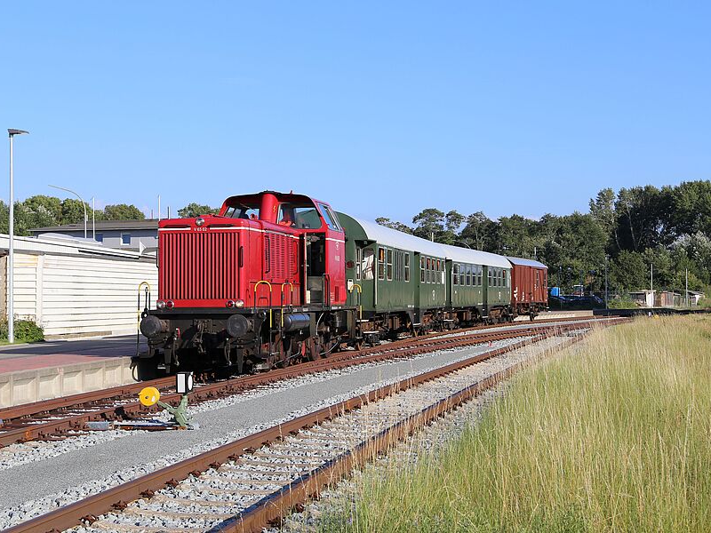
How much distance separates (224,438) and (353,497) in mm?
3947

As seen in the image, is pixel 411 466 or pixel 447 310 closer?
pixel 411 466

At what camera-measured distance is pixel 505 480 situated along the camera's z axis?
591 centimetres

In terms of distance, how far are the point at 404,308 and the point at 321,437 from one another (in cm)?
1715

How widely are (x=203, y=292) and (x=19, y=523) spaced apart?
31.9ft

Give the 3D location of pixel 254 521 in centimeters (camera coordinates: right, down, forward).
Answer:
(-71, 181, 572)

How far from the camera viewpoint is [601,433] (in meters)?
7.83

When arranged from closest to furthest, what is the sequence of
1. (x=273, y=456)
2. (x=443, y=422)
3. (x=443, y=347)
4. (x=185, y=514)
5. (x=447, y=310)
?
(x=185, y=514)
(x=273, y=456)
(x=443, y=422)
(x=443, y=347)
(x=447, y=310)

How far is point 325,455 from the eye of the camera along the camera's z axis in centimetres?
857

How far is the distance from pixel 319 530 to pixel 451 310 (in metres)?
29.9

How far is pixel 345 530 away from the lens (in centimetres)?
517

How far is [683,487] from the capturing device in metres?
5.98

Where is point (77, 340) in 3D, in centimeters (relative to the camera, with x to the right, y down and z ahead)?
(-990, 265, 2877)

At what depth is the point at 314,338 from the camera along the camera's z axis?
743 inches

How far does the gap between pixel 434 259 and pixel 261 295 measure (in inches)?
624

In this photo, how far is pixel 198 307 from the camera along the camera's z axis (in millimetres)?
15459

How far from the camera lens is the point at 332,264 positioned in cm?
1903

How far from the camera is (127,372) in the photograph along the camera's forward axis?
1609 centimetres

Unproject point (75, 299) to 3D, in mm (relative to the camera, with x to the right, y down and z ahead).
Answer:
(-10802, 1285, 31094)

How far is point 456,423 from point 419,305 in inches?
720

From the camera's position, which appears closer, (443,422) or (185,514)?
(185,514)

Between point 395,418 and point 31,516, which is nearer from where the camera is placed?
point 31,516

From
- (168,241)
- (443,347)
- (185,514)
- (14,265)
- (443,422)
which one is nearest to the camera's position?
(185,514)
